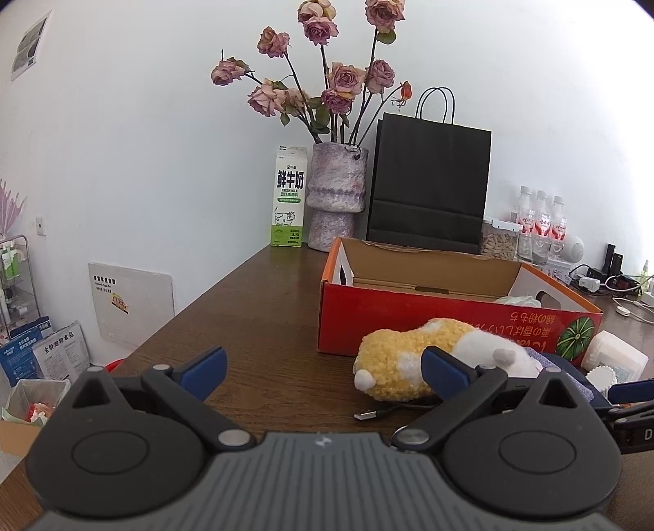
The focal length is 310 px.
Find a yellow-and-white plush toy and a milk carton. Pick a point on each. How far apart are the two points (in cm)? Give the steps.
Yellow-and-white plush toy: pixel (387, 364), depth ~ 19.9 cm
Milk carton: pixel (291, 159), depth ~ 65.3 cm
Difference across the image ~ 33.9 cm
Depth difference = 65.3 - 19.9 = 45.4 cm
Total distance = sqrt(difference across the image**2 + depth difference**2) = sqrt(33.9**2 + 45.4**2) = 56.7 cm
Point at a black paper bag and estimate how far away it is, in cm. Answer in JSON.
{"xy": [430, 174], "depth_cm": 61.2}
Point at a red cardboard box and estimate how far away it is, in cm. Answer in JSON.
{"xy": [391, 277], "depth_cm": 48.7}
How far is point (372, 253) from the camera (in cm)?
48.0
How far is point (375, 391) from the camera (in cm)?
19.6
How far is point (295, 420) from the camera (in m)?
0.200
